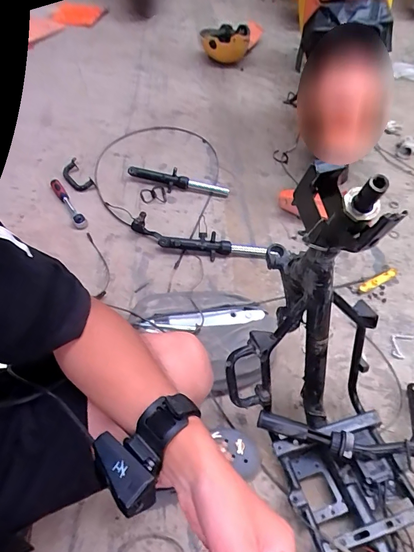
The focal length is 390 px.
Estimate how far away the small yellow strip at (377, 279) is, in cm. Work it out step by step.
Edges: (357, 291), (396, 271)
Actual span across the view ≈ 13.1 cm
Span in the image = √((396 − 357)² + (291 − 271)²) = 44 px
Depth = focal length × actual span ÷ span in the image = 390 × 13.1 ÷ 44 = 116.1 cm
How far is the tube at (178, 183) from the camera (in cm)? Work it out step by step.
Edges: (127, 170), (228, 188)
Actual span across the view ≈ 34.8 cm
Span in the image = √((228 − 127)² + (188 − 170)²) = 103 px
Depth = focal length × actual span ÷ span in the image = 390 × 34.8 ÷ 103 = 131.8 cm
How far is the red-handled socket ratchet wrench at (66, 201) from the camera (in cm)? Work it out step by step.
Edges: (50, 181), (84, 228)
Actual span across the view ≈ 18.8 cm
Span in the image = √((84 − 50)² + (228 − 181)²) = 58 px
Depth = focal length × actual span ÷ span in the image = 390 × 18.8 ÷ 58 = 126.4 cm
